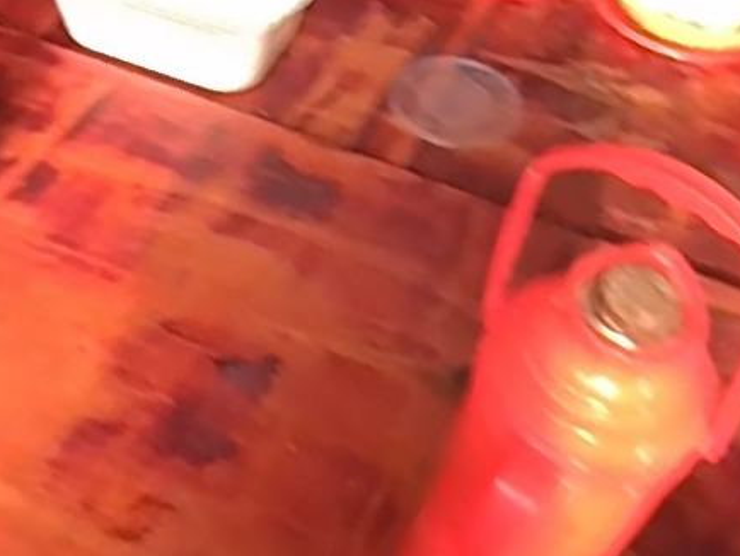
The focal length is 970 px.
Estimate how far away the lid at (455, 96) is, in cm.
110.6
